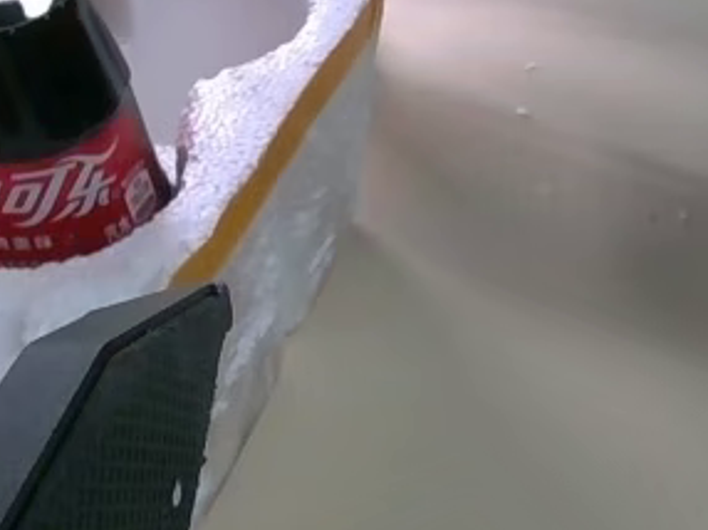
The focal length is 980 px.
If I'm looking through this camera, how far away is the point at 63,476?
69 mm

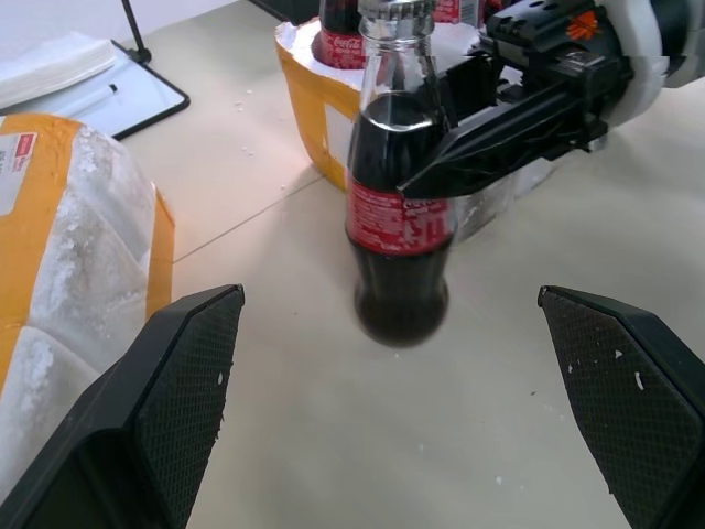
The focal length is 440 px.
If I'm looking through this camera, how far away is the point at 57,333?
165 mm

